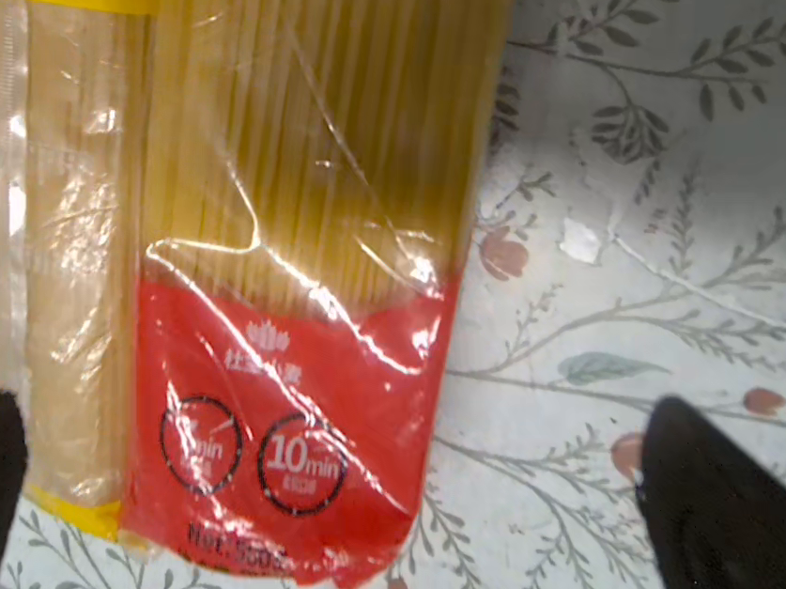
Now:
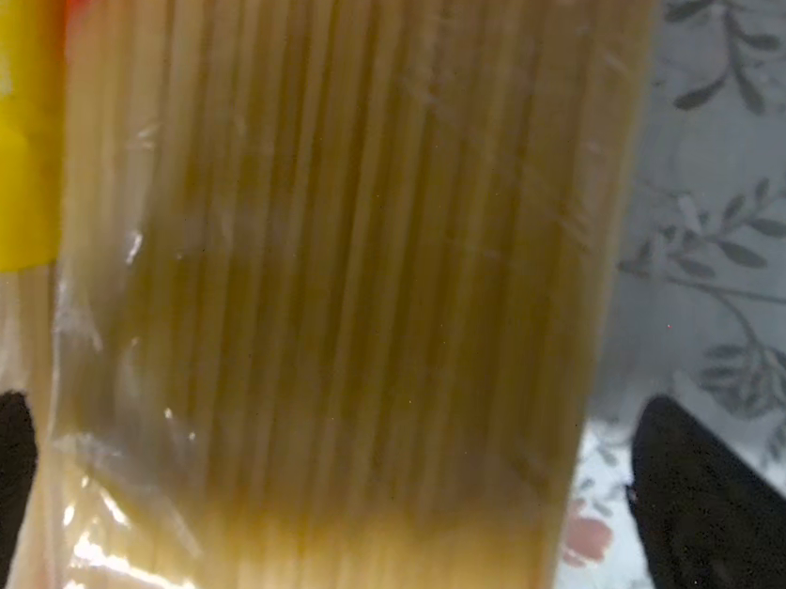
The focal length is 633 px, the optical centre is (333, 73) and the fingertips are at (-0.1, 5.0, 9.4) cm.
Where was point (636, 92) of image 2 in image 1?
out of view
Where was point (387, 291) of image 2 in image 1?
[358, 12]
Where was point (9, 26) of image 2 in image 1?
out of view
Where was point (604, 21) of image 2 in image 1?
out of view
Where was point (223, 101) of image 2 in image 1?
out of view
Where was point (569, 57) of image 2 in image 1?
out of view
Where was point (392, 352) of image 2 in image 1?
[360, 56]
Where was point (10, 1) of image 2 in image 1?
out of view
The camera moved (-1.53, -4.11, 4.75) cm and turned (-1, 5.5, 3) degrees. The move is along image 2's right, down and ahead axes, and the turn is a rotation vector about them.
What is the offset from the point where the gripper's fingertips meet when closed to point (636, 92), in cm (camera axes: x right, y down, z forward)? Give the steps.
Same point in image 1: out of view, so can't triangulate
Depth ≈ 8.1 cm
Right of the camera = (x − centre x) × depth / focal length = (636 − 333) × 8.1 / 633 = 3.9 cm
Down from the camera = (y − centre y) × depth / focal length = (92 − 73) × 8.1 / 633 = 0.2 cm
Offset = (right, down, depth) − fingertips = (3.9, 0.2, 8.1) − (-0.1, 5.0, 9.4) = (4.0, -4.8, -1.3) cm
Between the fingers? no
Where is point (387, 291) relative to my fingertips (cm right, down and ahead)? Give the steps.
Same point in image 1: (358, 12)
Lens distortion: small
With the camera's turn undone = (358, 12) rotated by (1, -5.5, -3) degrees = (294, 1)
Disparity in y = 1 − 291 = -290 px
Pixels from centre = 1 − 73 = -72 px
Depth = (focal length × move down − pixels from centre × move ahead) / disparity = (633 × (-4.11) − (-72) × 4.75) / (-290) = (-2601.63 − (-342)) / (-290) = -2259.63 / (-290) = 7.8 cm
Right of the camera ≈ 0.7 cm
Down from the camera ≈ 2.5 cm
Offset = (right, down, depth) − fingertips = (0.7, 2.5, 7.8) − (-0.1, 5.0, 9.4) = (0.8, -2.5, -1.6) cm
Between the fingers? no
